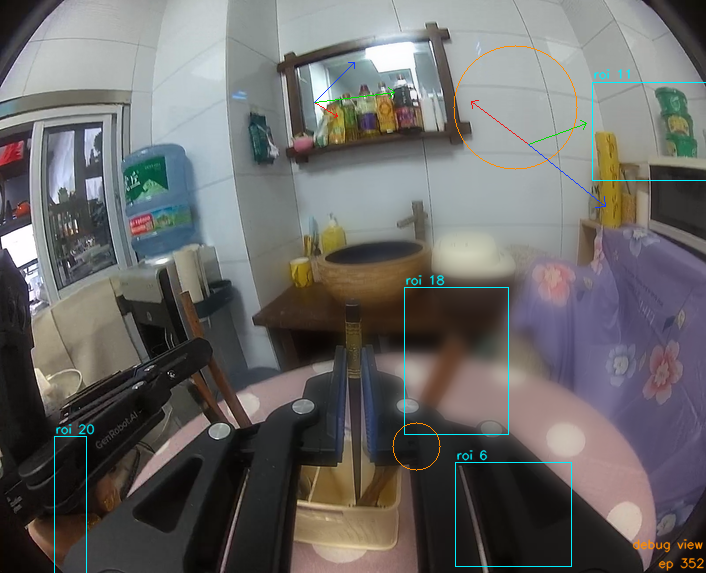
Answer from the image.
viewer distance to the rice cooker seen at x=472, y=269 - 60.4 cm
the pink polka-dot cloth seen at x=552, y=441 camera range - 26.8 cm
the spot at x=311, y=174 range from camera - 113.0 cm
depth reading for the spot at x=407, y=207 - 106.9 cm
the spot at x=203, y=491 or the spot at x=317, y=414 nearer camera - The spot at x=203, y=491
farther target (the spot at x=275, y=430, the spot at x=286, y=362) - The spot at x=286, y=362
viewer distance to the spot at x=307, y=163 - 111.8 cm
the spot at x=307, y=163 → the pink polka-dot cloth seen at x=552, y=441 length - 125.4 cm
